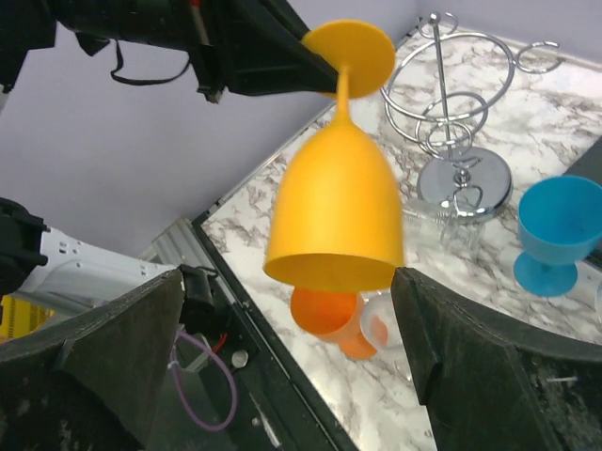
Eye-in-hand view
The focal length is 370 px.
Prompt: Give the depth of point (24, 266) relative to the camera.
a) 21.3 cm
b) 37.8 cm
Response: b

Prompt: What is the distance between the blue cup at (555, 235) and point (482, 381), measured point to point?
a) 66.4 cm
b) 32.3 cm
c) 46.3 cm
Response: c

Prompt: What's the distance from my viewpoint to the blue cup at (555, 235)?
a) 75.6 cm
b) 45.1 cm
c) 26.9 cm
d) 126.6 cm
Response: b

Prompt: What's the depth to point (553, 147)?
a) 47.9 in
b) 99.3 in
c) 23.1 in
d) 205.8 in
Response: c

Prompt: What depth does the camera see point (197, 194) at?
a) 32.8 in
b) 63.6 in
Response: a

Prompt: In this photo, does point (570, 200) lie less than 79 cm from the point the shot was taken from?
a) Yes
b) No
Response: a

